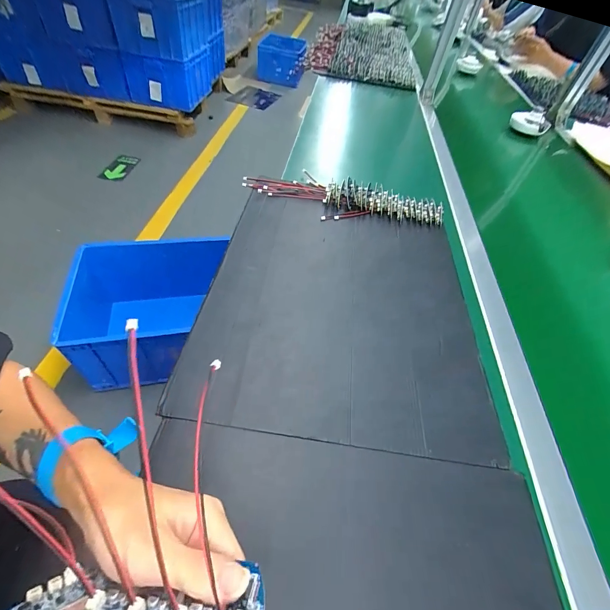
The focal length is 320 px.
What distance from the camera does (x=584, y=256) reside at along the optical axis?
0.84 meters

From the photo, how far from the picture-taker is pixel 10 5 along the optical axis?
1.79 metres

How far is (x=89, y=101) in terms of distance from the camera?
216.5 cm

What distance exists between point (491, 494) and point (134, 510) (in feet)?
1.01

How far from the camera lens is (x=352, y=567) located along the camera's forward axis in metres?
0.30

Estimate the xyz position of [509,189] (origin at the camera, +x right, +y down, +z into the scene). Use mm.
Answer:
(762, -429, 1207)

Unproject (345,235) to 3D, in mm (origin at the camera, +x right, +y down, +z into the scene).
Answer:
(67, -116, 542)

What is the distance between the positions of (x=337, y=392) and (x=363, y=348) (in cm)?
7.2

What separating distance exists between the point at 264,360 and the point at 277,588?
0.21 metres

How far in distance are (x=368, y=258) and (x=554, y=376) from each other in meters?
0.73

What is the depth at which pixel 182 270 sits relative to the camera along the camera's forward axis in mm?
1221

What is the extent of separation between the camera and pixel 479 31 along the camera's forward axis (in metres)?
1.75

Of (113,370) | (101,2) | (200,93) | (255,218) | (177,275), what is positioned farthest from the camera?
(200,93)

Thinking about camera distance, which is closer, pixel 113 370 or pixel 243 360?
pixel 243 360

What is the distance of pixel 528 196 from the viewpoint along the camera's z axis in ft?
3.57

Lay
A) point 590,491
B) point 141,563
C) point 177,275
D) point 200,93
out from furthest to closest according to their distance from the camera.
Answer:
point 200,93, point 177,275, point 590,491, point 141,563

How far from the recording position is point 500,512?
0.982 ft

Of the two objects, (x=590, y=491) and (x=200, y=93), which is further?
(x=200, y=93)

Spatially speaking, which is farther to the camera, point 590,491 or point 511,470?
point 590,491

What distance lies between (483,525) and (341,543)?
131mm

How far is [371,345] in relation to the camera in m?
0.41

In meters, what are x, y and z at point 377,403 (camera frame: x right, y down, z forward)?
(0.081, 0.111, 0.365)

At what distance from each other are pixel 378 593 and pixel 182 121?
8.219 feet
